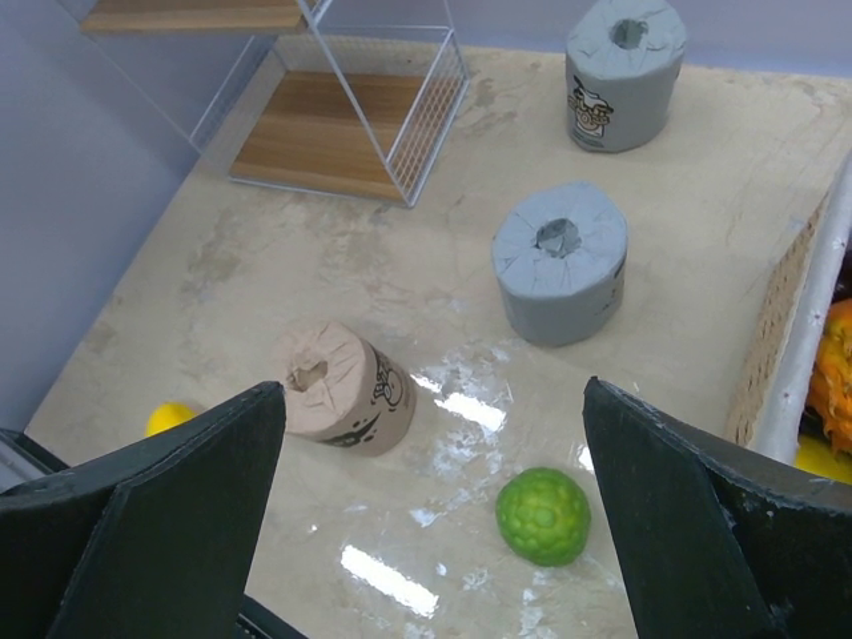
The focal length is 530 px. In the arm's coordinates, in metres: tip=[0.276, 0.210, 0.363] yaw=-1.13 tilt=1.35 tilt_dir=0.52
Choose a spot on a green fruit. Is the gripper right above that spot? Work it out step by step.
Green fruit: pixel (542, 506)
Where the gripper would land: (549, 509)
Offset right in the image ~ -0.005 m
Offset up in the image ~ 0.003 m
Image right, in the arm's axes = (cos(yaw), sin(yaw)) = (cos(-1.13), sin(-1.13)) = (0.427, -0.904)
Image up, in the arm's axes = (-sin(yaw), cos(yaw)) = (0.904, 0.427)
Move = offset right * image right + offset up * image up = -0.005 * (0.427, -0.904) + 0.003 * (0.904, 0.427) = (0.001, 0.006) m
New position = tip + move = (0.276, 0.210) + (0.001, 0.006) = (0.277, 0.216) m
Length of the move = sqrt(0.001**2 + 0.006**2) = 0.006 m
Lined up (within 0.02 m)? 0.006 < 0.02, so yes
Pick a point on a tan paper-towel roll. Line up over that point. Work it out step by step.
Tan paper-towel roll: pixel (350, 398)
Where the gripper would land: (549, 509)
Offset right in the image ~ -0.145 m
Offset up in the image ~ 0.084 m
Image right, in the arm's axes = (cos(yaw), sin(yaw)) = (cos(-1.13), sin(-1.13)) = (0.427, -0.904)
Image up, in the arm's axes = (-sin(yaw), cos(yaw)) = (0.904, 0.427)
Move = offset right * image right + offset up * image up = -0.145 * (0.427, -0.904) + 0.084 * (0.904, 0.427) = (0.014, 0.167) m
New position = tip + move = (0.276, 0.210) + (0.014, 0.167) = (0.290, 0.377) m
Length of the move = sqrt(0.014**2 + 0.167**2) = 0.168 m
Already lined up (within 0.02 m)? 0.168 >= 0.02, so no
